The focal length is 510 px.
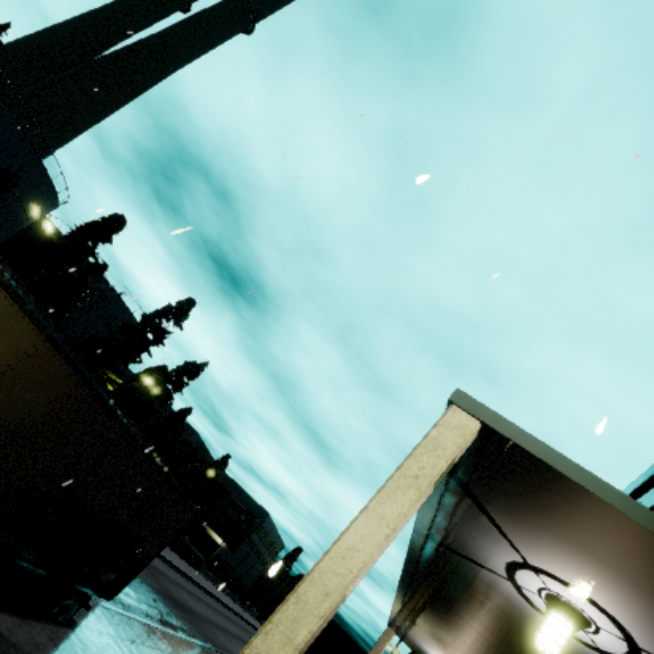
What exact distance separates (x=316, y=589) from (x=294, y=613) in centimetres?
19

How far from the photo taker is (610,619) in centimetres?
420

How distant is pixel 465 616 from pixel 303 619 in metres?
5.47

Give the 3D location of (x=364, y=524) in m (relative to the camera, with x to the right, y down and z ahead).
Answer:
(0.23, 1.29, 3.23)

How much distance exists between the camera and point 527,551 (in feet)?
14.6

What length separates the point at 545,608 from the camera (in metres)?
5.01

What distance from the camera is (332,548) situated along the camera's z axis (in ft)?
10.3

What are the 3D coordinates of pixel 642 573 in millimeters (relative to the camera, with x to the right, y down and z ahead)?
(2126, 1687, 3455)

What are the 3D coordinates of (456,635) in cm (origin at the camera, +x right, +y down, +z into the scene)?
(219, 529, 847)

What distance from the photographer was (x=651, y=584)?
136 inches

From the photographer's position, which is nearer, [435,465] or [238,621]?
[435,465]

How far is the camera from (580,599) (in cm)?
434

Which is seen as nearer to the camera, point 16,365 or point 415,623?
point 16,365

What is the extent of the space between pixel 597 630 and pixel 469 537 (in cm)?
130

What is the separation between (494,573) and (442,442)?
2751mm

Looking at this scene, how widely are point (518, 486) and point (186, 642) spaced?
69.7 ft

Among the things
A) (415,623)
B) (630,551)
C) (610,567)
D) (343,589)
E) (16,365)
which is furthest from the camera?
(415,623)

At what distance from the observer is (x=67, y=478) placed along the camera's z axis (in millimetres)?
7864

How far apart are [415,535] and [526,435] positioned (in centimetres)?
351

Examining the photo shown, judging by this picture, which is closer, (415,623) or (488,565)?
(488,565)

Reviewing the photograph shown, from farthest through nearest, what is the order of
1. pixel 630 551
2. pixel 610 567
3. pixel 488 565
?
pixel 488 565, pixel 610 567, pixel 630 551

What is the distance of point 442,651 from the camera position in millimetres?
10324

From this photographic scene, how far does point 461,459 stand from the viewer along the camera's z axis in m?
4.20
